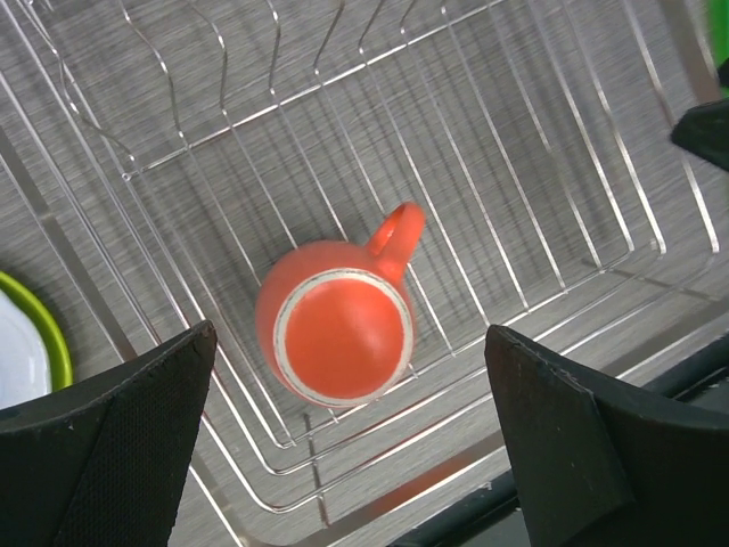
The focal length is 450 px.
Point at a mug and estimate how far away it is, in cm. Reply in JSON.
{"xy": [335, 318], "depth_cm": 18.0}
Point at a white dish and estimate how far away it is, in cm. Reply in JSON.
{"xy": [24, 356], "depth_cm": 26.0}
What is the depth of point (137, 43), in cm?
28.0
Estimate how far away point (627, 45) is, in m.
0.328
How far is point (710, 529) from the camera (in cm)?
6.0
